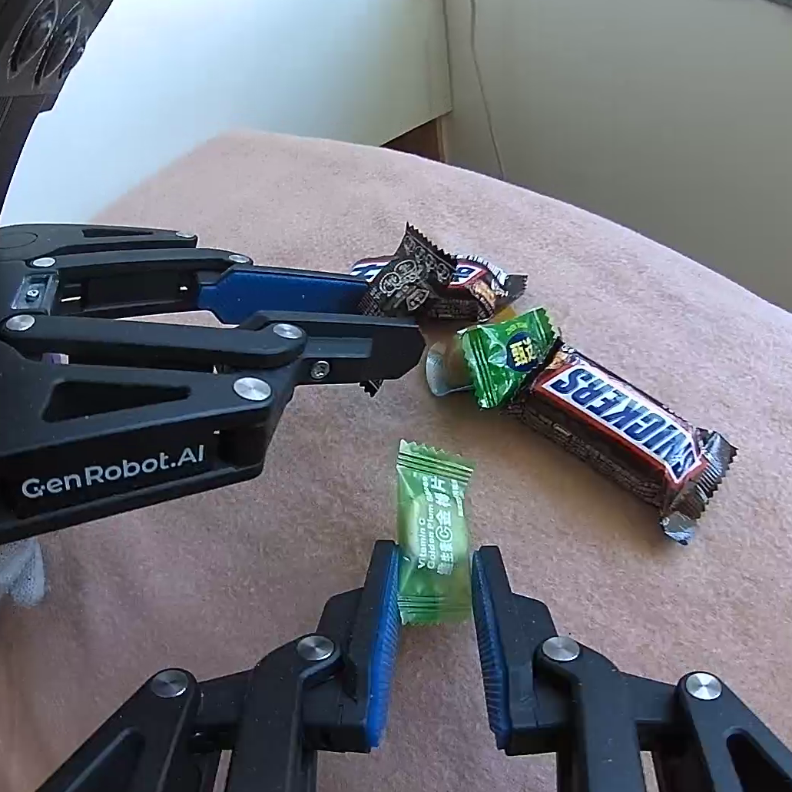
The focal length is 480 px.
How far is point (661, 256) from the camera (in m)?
0.198
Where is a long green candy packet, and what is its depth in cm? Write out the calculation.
Position in the image: (435, 545)
Opposite edges: (396, 533), (470, 533)
Span in the image = 470 − 396 = 74 px
Physical span ≈ 2.0 cm
Depth = focal length × physical span / span in the image = 480 × 2.0 / 74 = 13.0 cm
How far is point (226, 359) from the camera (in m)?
0.083
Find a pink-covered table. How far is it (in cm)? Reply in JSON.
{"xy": [773, 322], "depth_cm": 17.3}
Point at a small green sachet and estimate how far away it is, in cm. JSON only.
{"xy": [508, 356], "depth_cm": 14.8}
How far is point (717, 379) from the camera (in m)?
0.159
